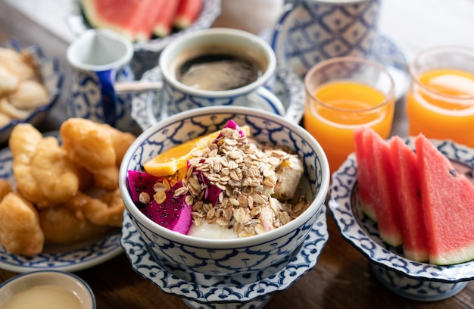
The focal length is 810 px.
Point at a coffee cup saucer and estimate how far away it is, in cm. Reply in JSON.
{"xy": [264, 102], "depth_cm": 63.6}
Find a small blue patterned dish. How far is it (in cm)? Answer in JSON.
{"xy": [238, 247], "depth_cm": 49.0}
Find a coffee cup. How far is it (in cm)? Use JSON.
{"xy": [218, 72], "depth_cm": 68.2}
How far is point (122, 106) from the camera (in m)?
0.70
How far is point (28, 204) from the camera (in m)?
0.60
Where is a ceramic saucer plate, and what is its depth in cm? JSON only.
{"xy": [224, 284], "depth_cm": 52.8}
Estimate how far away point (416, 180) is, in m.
0.57
